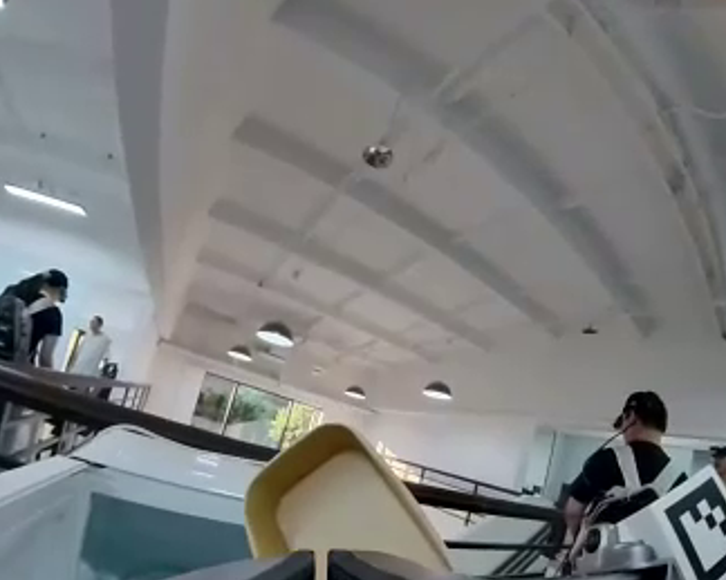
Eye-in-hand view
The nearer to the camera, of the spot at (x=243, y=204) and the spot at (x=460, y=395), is the spot at (x=243, y=204).
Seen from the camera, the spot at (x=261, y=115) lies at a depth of 10.8 feet.
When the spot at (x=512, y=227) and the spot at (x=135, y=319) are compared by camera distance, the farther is the spot at (x=135, y=319).
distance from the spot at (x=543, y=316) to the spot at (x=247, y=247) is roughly 15.9 feet
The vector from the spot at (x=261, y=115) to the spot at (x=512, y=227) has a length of 9.5 feet.
